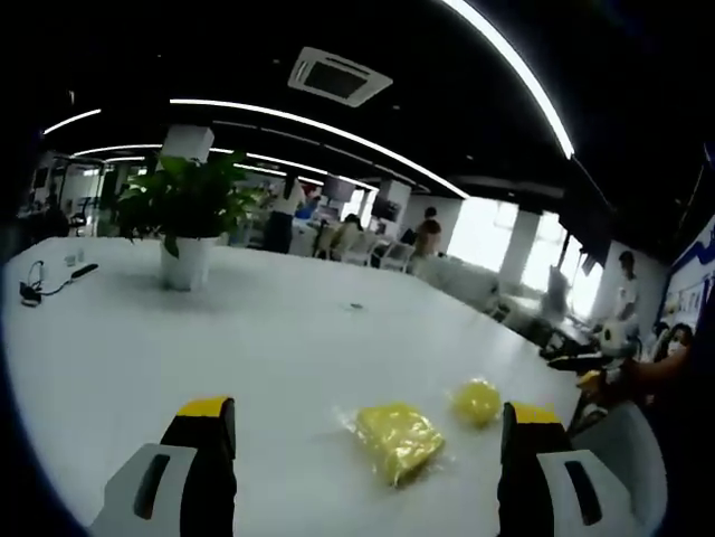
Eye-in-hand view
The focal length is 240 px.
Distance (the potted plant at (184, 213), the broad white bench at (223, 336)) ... 10.7 in.
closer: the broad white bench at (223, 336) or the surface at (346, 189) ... The broad white bench at (223, 336).
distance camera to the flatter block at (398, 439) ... 8.1 in.
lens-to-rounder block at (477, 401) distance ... 11.8 in.
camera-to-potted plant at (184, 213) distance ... 13.9 in.
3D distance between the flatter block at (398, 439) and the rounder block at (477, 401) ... 6.3 in.
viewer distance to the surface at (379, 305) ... 28.9 in.
